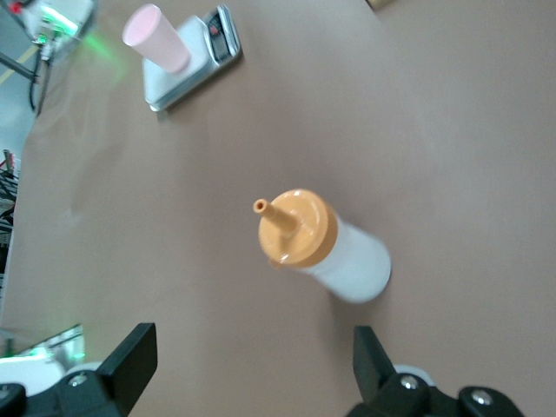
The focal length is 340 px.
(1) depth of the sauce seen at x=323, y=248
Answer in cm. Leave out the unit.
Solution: 21.9
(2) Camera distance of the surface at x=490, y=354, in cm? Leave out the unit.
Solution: 27.8
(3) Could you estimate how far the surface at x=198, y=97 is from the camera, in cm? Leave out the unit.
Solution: 59.8
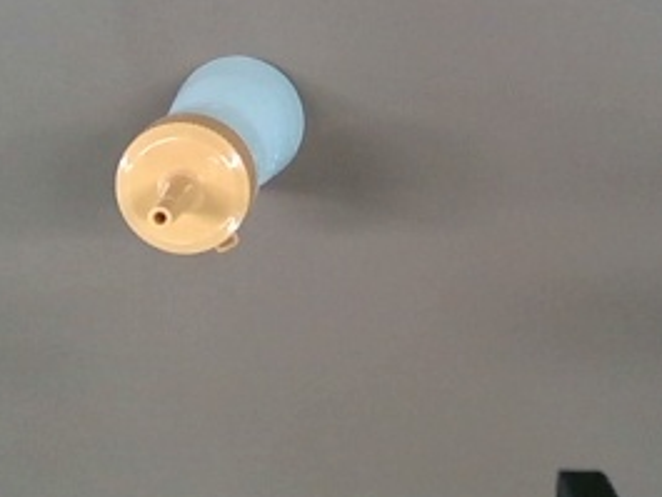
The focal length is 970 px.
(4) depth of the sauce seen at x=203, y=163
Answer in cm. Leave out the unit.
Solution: 37.2
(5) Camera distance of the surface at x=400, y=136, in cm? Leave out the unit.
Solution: 52.3
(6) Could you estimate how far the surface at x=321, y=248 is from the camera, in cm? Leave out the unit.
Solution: 54.5
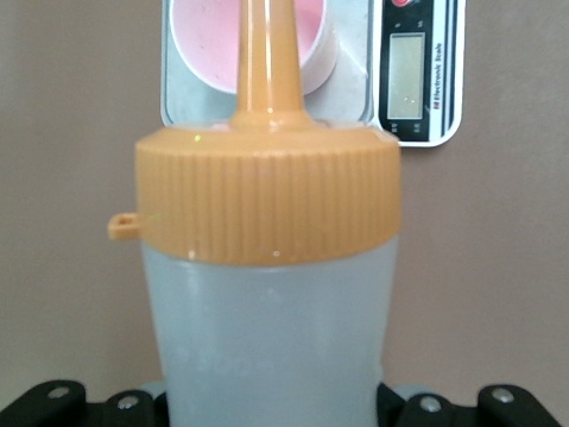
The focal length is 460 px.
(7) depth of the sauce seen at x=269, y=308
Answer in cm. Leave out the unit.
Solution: 7.5
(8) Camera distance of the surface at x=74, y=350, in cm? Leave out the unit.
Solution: 40.6
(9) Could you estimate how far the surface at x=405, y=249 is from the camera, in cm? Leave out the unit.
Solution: 31.3
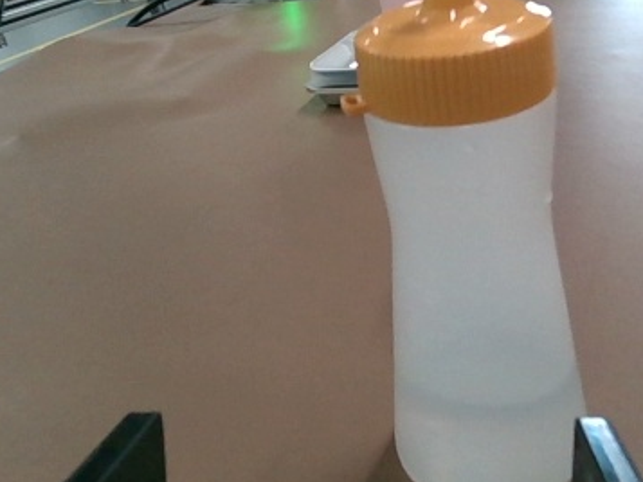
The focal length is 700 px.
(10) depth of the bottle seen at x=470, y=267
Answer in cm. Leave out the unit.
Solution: 18.4
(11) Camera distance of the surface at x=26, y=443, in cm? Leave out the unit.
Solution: 30.7
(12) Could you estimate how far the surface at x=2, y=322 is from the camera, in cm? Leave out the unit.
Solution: 39.3
